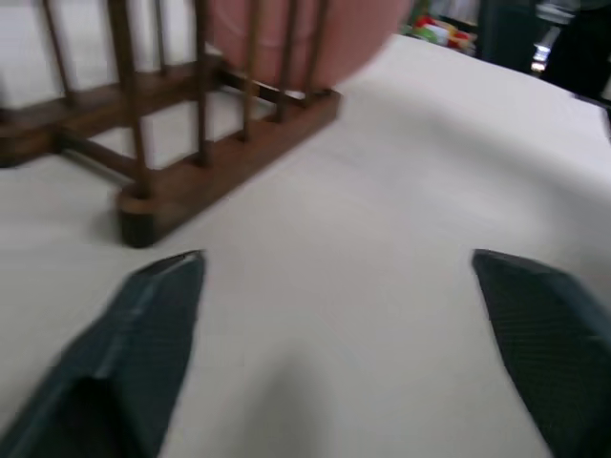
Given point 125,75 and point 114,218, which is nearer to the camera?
point 125,75

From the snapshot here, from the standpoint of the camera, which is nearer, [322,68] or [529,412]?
[529,412]

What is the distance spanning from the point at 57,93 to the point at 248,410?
26.4cm

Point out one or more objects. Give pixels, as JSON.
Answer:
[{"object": "dish rack", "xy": [191, 153]}]

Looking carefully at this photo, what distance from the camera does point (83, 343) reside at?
5.9 centimetres

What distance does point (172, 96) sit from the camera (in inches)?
10.79

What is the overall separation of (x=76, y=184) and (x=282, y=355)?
146mm

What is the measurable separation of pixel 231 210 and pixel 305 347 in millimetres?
94

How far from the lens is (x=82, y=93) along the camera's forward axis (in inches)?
9.06

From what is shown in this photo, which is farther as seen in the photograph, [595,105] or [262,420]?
[595,105]

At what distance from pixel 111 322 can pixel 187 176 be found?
0.131m

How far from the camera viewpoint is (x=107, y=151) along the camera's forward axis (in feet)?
0.634

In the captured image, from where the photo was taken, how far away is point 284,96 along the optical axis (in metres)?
0.238

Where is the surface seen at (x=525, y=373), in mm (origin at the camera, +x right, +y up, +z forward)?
(46, -30, 78)

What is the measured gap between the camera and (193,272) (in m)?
0.092

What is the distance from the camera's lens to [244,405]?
11.9 centimetres

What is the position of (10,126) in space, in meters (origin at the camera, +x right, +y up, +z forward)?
(-0.151, 0.053, 0.189)

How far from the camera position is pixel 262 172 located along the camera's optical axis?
24.0cm
